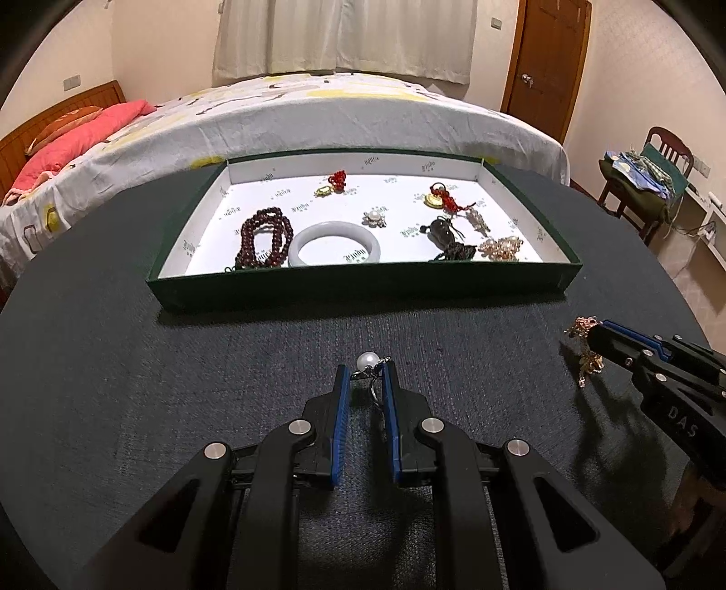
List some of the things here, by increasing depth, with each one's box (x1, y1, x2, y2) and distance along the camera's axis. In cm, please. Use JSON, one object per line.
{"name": "gold brooch", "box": [564, 316, 604, 388], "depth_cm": 14.7}
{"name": "dark red bead bracelet", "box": [234, 207, 293, 270], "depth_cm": 19.2}
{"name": "gold brooch", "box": [477, 236, 524, 261], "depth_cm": 21.1}
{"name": "white bangle", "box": [288, 221, 381, 267], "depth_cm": 21.9}
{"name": "silver brooch", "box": [362, 210, 386, 228], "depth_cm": 23.9}
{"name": "silver brooch", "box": [466, 208, 491, 237], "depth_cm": 25.3}
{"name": "bed", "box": [0, 73, 569, 292], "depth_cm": 40.6}

